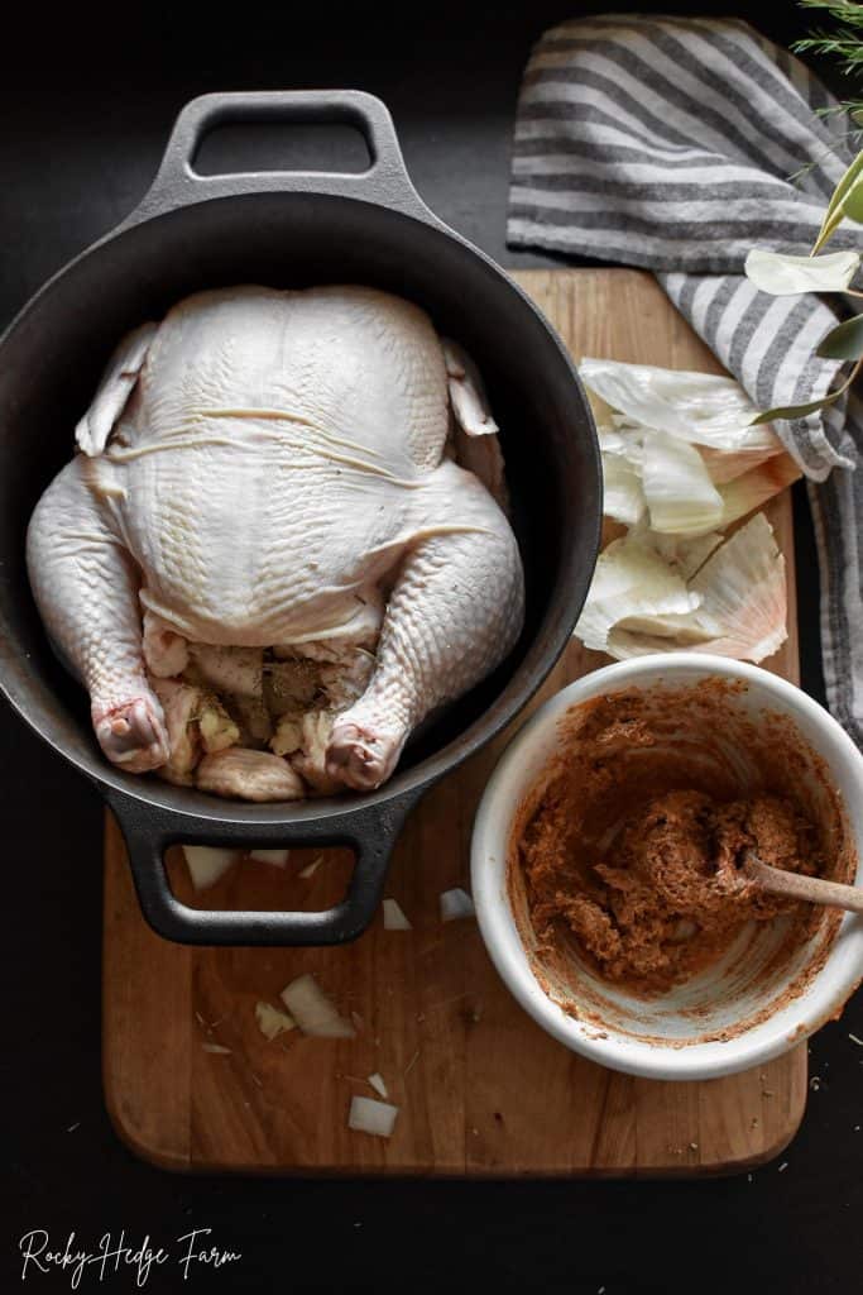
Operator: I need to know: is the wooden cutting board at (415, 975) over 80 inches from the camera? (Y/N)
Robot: N
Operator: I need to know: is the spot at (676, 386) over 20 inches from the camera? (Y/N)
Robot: Y
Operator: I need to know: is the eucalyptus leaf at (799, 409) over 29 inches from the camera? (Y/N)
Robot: Y
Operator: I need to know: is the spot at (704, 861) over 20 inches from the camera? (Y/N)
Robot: Y
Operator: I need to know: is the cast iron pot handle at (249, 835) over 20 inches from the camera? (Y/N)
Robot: Y
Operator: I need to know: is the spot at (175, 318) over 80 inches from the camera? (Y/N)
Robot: N
